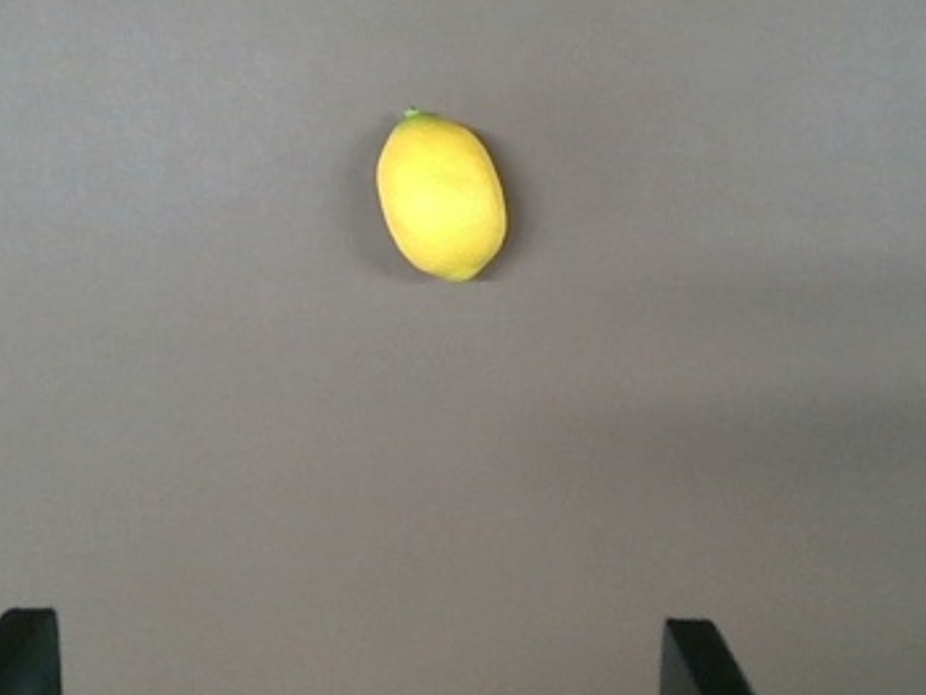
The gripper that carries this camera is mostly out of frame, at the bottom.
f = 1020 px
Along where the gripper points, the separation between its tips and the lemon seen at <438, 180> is 35.2 cm.
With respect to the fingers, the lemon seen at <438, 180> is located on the right.
